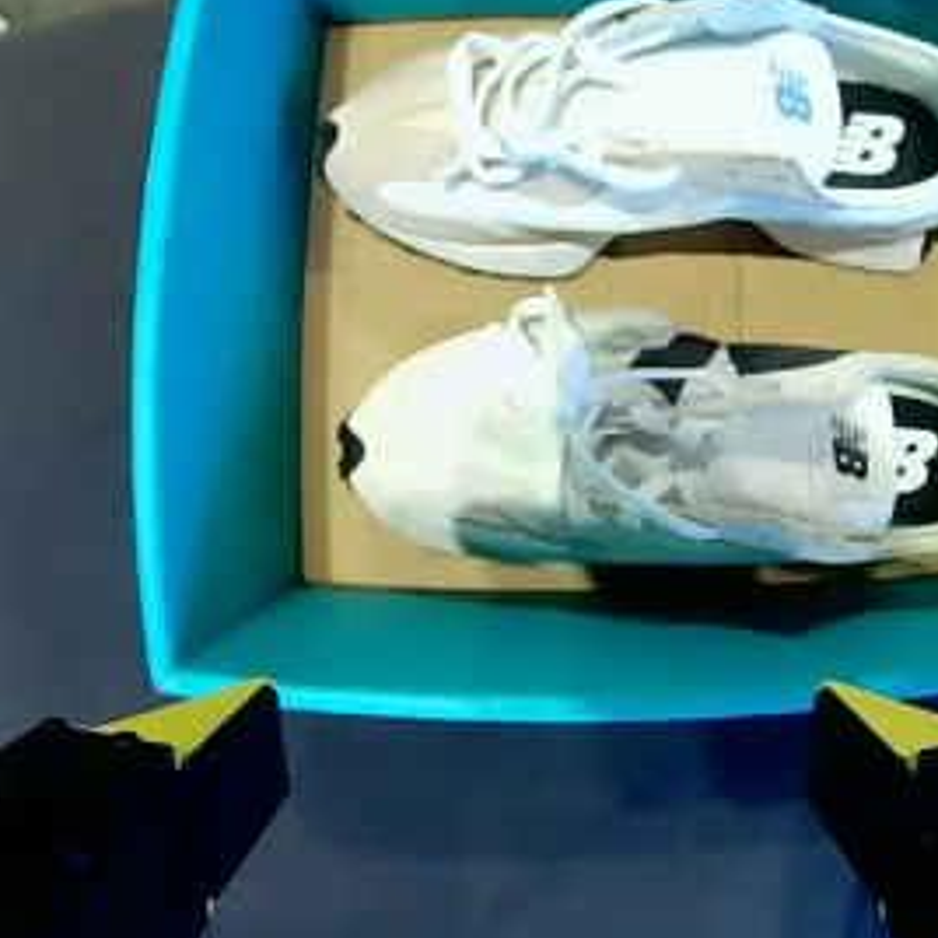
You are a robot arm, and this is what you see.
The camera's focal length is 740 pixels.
Query: Looking at the picture, what's the actual width of the tongue at [817, 467]? Tell me briefly.
Result: Around 0.039 metres across.
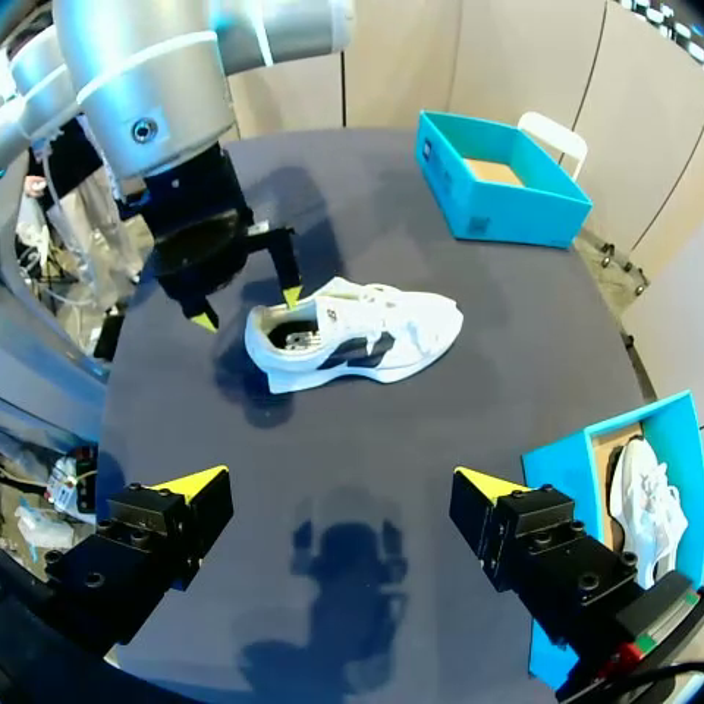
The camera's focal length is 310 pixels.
Query: Looking at the picture, what's the actual width of the shoe at [383, 333]? Tell me briefly.
Result: Around 0.117 metres across.
